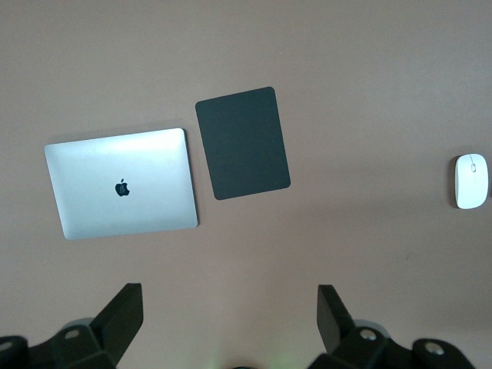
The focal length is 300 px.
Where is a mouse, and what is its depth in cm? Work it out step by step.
Pixel: (470, 181)
Edges: (472, 154), (472, 208)
Size in the image = 208 - 154 = 54 px
Real size: about 11.2 cm
Distance from the camera = focal length * real size / size in the image = 300 * 11.2 / 54 = 62.2 cm
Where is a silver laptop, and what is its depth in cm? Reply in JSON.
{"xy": [121, 182], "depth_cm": 63.3}
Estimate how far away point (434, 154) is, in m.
0.608
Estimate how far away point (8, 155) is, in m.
0.637
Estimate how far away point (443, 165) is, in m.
0.611
